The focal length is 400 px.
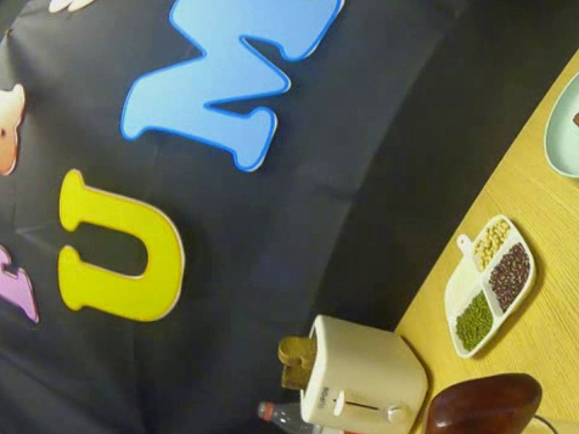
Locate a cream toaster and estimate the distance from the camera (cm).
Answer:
(363, 379), 45.9 cm

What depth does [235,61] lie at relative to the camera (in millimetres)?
615

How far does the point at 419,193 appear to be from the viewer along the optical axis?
60.3 cm

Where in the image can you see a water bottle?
(318, 432)

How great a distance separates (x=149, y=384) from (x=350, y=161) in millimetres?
763

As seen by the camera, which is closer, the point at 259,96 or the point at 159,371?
the point at 259,96

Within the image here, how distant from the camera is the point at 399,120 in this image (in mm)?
574

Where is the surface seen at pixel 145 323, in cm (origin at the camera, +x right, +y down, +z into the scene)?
(-34.0, 23.6, 81.3)

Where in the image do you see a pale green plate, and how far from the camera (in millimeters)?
(573, 158), 325 millimeters

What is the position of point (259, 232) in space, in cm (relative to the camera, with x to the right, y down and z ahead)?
(-5.4, 3.0, 70.4)

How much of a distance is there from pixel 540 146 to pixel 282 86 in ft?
1.316

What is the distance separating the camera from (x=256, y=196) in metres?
0.683

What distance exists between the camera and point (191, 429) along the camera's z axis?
0.900 meters

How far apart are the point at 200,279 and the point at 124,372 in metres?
0.407

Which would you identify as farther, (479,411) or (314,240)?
(314,240)

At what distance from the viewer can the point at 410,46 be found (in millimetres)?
527

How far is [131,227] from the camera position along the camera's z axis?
2.449ft

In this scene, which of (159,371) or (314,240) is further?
(159,371)

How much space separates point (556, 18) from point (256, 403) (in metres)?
1.035

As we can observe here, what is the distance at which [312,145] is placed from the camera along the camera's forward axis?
629 mm
